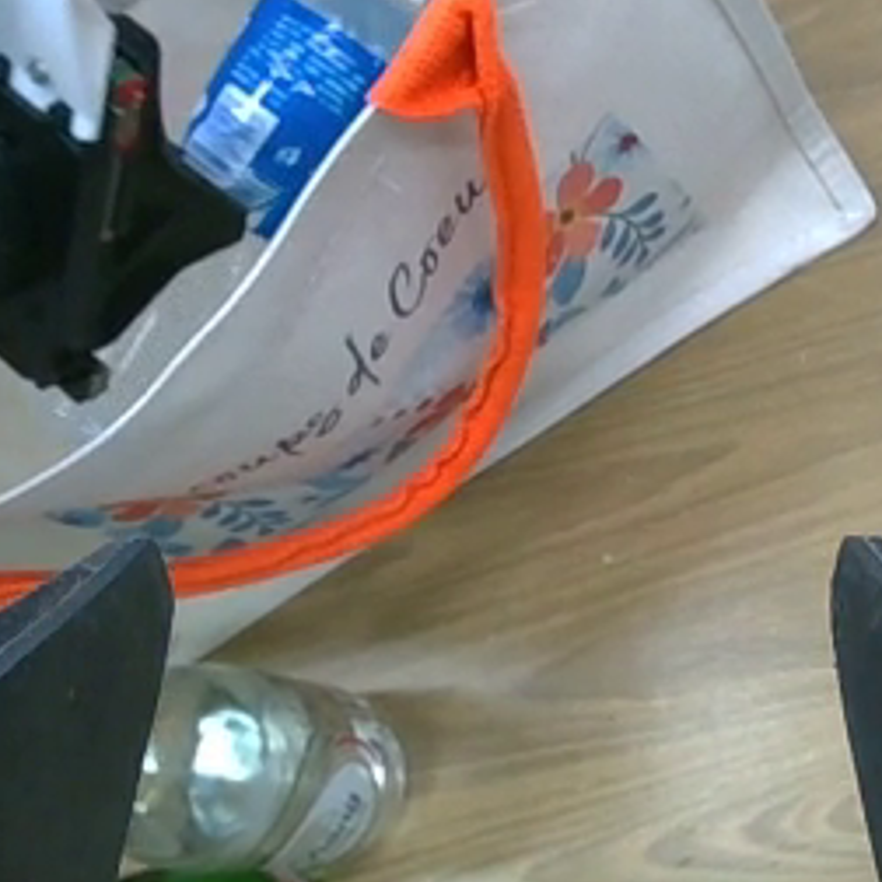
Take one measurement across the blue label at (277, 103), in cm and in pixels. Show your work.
Actual size ≈ 6.1 cm
Edges: (222, 188), (332, 22)
Apparent size = √((332 − 222)² + (188 − 22)²) = 199 px
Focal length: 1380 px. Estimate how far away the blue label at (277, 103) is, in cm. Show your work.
Depth = focal length × actual size / apparent size = 1380 × 6.1 / 199 = 42.3 cm
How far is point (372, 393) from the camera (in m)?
0.389
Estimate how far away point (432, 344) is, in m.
0.400
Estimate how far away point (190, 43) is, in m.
0.490
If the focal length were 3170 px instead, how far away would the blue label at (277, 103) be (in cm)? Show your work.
Depth = focal length × actual size / apparent size = 3170 × 6.1 / 199 = 97.2 cm
